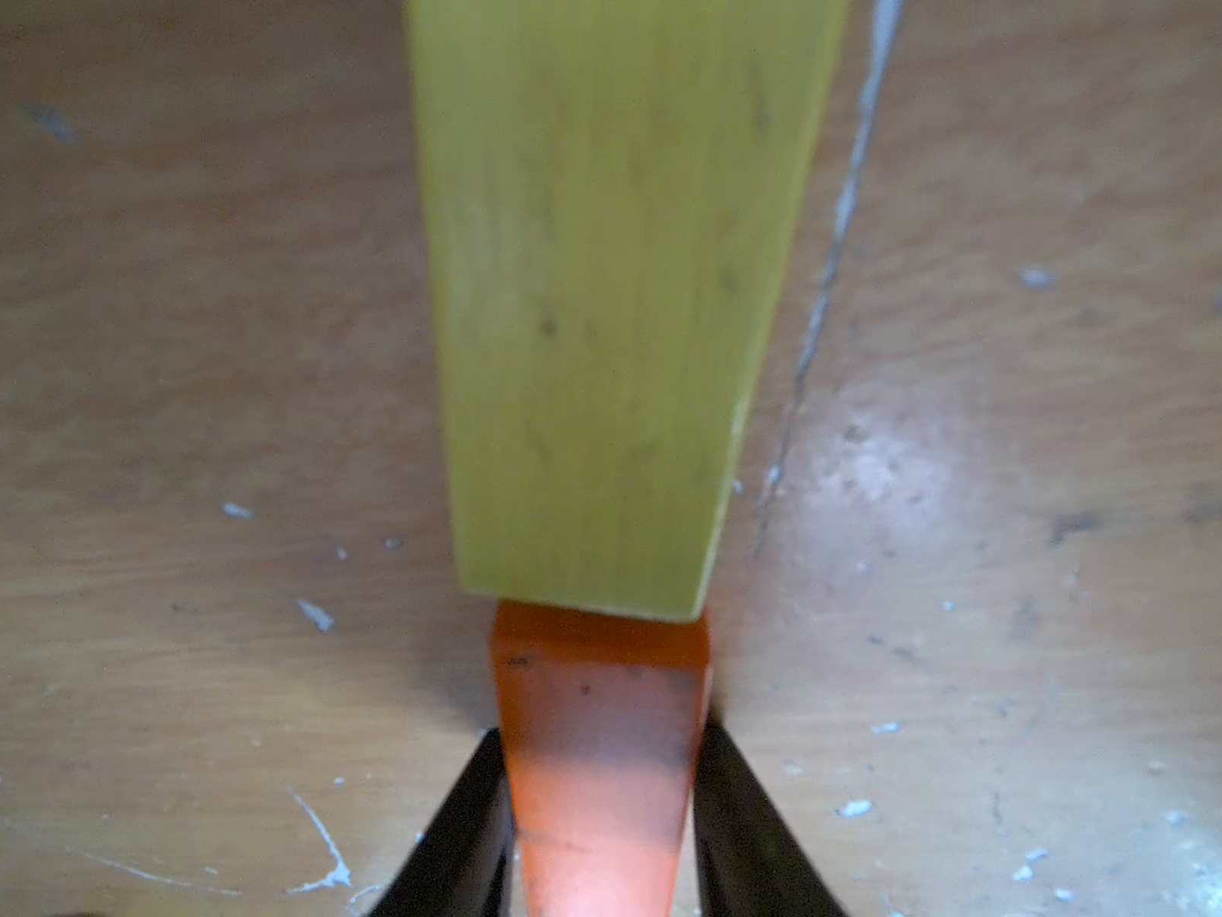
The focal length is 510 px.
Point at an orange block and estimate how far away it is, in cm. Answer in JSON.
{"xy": [602, 682], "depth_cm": 6.6}
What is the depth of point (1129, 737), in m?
0.09
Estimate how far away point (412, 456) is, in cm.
6.6
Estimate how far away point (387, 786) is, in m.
0.11
